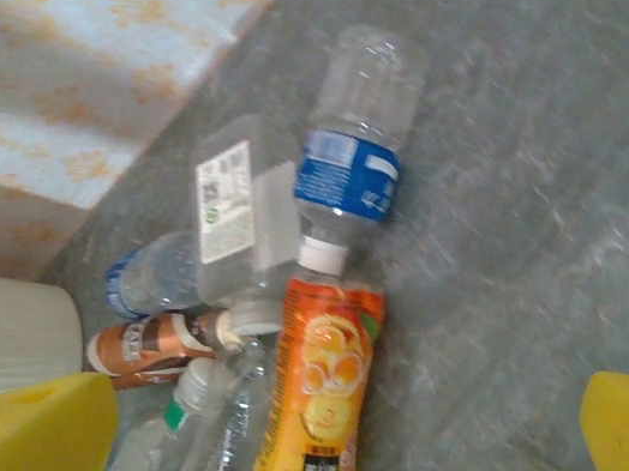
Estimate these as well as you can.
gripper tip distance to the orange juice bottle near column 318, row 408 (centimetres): 19
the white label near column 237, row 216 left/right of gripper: left
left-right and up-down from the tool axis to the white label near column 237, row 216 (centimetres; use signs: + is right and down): -8, 8
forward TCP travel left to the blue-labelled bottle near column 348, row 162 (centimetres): 21
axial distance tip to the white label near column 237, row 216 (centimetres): 25
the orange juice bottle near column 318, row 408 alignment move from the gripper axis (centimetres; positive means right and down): -2, 14
